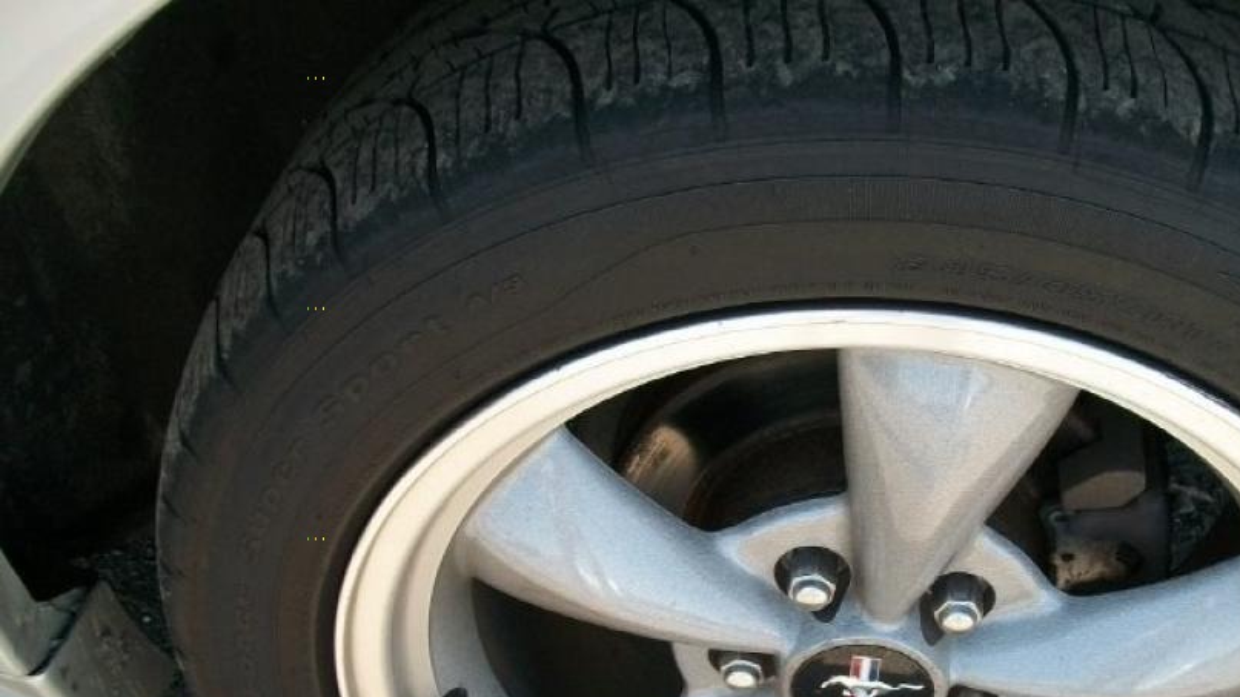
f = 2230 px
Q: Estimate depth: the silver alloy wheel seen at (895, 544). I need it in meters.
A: 0.950 m, roughly.
